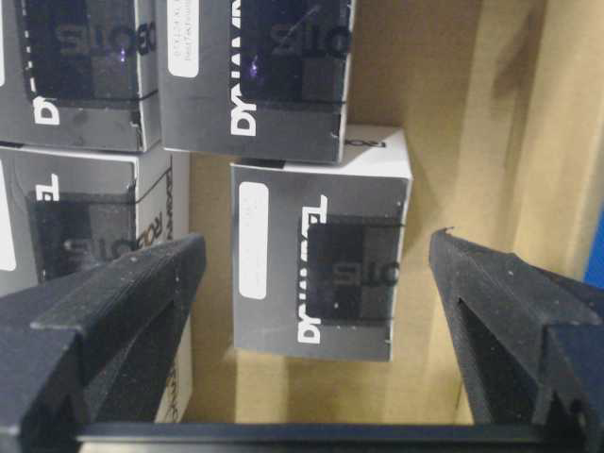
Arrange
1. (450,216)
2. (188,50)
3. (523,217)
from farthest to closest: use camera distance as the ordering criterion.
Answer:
1. (450,216)
2. (523,217)
3. (188,50)

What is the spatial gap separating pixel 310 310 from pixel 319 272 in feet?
0.04

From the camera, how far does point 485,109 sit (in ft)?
0.67

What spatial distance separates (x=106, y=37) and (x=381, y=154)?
0.263 ft

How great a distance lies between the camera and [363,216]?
0.16 meters

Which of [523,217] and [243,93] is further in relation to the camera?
[523,217]

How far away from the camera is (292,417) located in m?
0.26

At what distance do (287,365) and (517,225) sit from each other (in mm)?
108

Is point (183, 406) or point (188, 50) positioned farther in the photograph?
point (183, 406)

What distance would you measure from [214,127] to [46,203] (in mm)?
53

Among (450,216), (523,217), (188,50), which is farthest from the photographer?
(450,216)

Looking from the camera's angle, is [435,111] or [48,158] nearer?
[48,158]

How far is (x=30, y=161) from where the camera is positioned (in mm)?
166

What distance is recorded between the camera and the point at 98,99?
157 millimetres

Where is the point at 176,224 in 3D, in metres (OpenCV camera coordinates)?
(-0.042, -0.004, 0.211)

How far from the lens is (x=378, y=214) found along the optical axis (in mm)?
163

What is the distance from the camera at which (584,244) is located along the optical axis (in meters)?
0.14

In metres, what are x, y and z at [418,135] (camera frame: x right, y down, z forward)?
(0.041, -0.034, 0.209)

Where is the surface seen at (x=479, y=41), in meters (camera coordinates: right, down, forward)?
(0.058, -0.062, 0.196)

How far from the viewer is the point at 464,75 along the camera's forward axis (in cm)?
20.0

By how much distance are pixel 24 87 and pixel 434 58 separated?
12.4 cm

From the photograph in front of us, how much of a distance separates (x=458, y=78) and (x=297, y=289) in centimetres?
8.9

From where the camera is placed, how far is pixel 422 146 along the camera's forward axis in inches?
8.26
